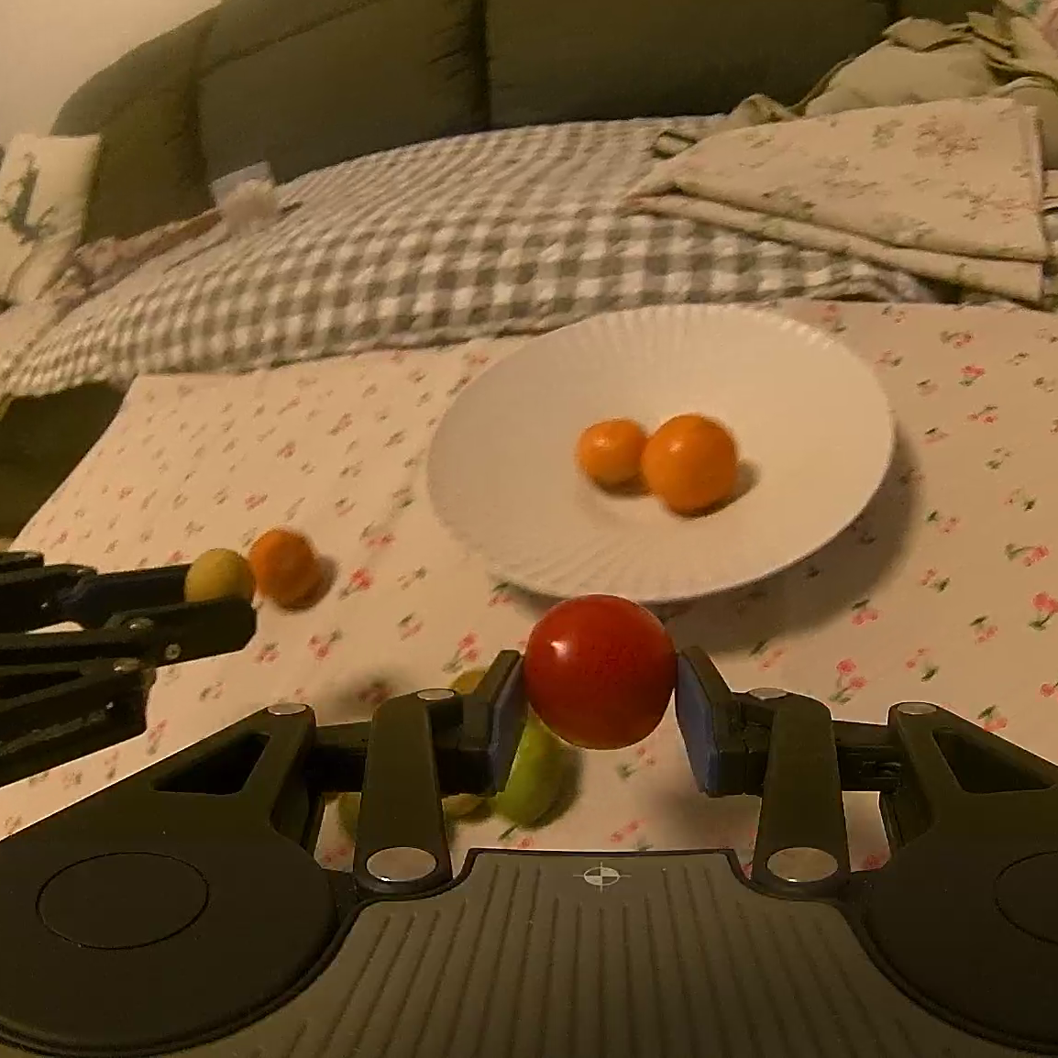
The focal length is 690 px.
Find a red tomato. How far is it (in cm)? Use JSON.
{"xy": [600, 670], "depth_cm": 12.8}
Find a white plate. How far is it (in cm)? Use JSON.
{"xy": [803, 406], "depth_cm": 32.4}
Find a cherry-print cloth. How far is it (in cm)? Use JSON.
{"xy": [1032, 576], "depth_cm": 24.1}
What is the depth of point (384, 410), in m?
0.436
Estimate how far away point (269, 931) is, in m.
0.044
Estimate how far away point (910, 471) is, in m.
0.305
